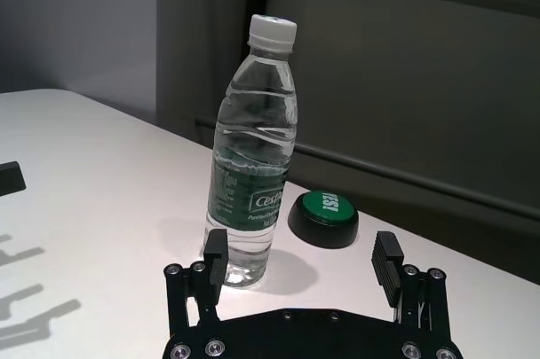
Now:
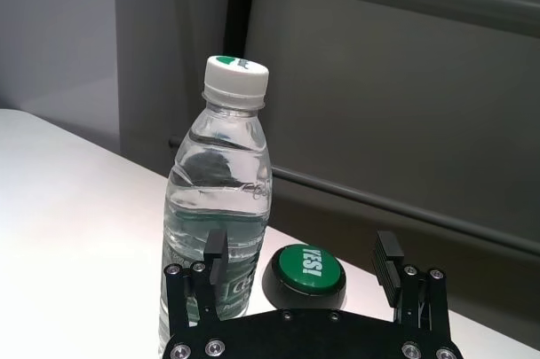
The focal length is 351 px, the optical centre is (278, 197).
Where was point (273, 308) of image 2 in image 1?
[297, 239]
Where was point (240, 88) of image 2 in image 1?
[276, 35]
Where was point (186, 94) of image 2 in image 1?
[211, 76]
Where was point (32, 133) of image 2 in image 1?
[82, 111]
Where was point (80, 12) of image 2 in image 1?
[123, 2]
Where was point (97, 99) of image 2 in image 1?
[136, 79]
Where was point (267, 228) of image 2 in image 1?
[289, 183]
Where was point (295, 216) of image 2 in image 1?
hidden
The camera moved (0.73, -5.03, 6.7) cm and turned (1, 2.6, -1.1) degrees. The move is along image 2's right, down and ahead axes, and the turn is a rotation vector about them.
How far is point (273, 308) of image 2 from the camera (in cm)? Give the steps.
In image 1: (297, 239)
Lens distortion: small
With the camera's turn undone = (297, 239) rotated by (-1, -2.6, 1.1) degrees = (280, 245)
Disparity in y = 245 − 308 = -63 px
Pixels from centre = 245 − 197 = 48 px
Depth = (focal length × move down − pixels from centre × move ahead) / disparity = (351 × (-5.03) − 48 × 6.7) / (-63) = (-1765.53 − 321.6) / (-63) = -2087.13 / (-63) = 33.1 cm
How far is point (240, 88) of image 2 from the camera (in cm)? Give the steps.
In image 1: (276, 35)
Lens distortion: small
With the camera's turn undone = (276, 35) rotated by (-1, -2.6, 1.1) degrees = (263, 42)
Disparity in y = 42 − 88 = -46 px
Pixels from centre = 42 − 197 = -155 px
Depth = (focal length × move down − pixels from centre × move ahead) / disparity = (351 × (-5.03) − (-155) × 6.7) / (-46) = (-1765.53 − (-1038.5)) / (-46) = -727.03 / (-46) = 15.8 cm
